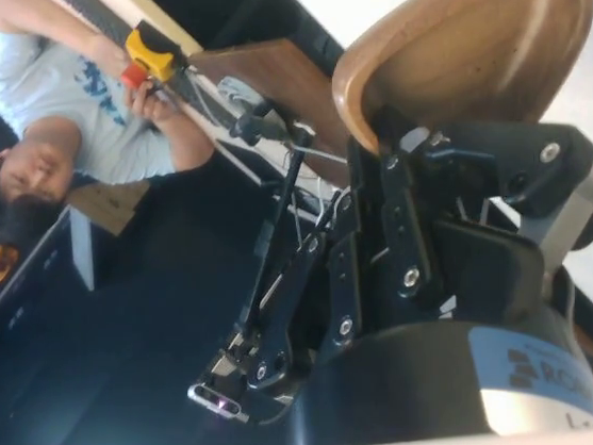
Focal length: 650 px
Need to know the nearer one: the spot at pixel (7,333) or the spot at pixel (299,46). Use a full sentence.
Between the spot at pixel (7,333) and the spot at pixel (299,46), the one that comes first in depth is the spot at pixel (299,46).
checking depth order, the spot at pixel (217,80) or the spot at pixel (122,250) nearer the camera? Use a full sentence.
Of the spot at pixel (217,80) and the spot at pixel (122,250), the lower depth value goes to the spot at pixel (217,80).
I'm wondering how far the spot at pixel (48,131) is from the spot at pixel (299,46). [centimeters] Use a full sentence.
The real-world distance between the spot at pixel (299,46) and the spot at pixel (48,131) is approximately 108 cm.
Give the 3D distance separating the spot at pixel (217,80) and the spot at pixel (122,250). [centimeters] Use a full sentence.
Going straight from the spot at pixel (217,80) to the spot at pixel (122,250) covers 230 cm.
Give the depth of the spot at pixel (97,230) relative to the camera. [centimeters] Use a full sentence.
The range from the camera to the spot at pixel (97,230) is 322 cm.
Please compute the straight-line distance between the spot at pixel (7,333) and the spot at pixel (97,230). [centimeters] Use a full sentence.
The estimated distance from the spot at pixel (97,230) to the spot at pixel (7,333) is 106 cm.
